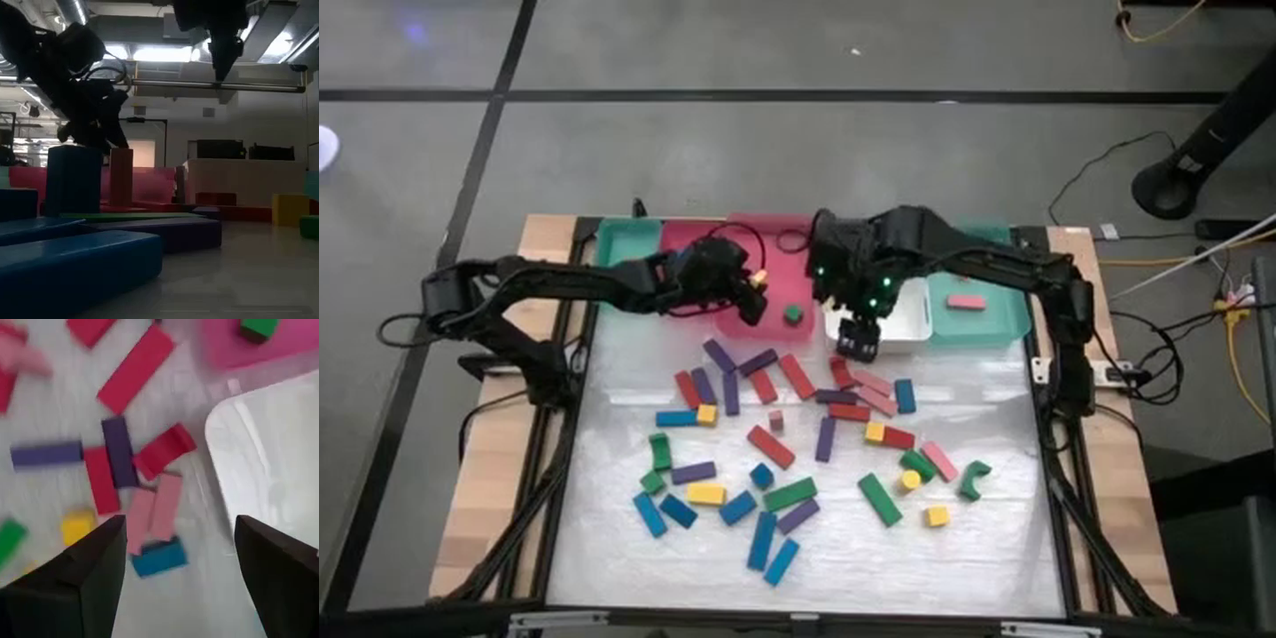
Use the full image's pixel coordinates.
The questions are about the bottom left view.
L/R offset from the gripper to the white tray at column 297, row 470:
Right 140 mm
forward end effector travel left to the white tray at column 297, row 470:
192 mm
